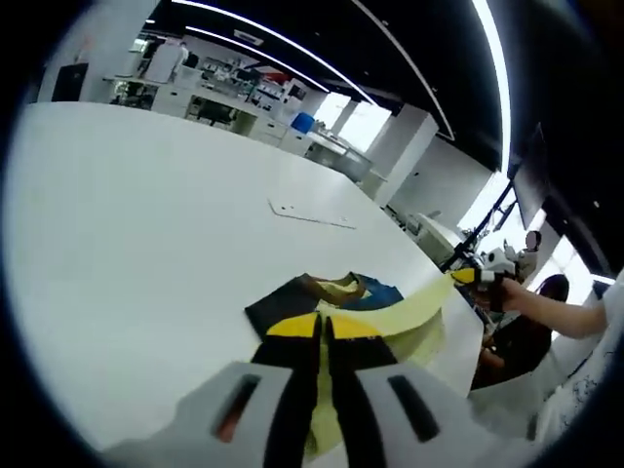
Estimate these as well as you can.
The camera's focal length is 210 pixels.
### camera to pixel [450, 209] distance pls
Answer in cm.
414.1

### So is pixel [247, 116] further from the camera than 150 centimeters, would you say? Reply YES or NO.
YES

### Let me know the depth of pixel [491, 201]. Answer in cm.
349.1

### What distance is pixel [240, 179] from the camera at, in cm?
48.0

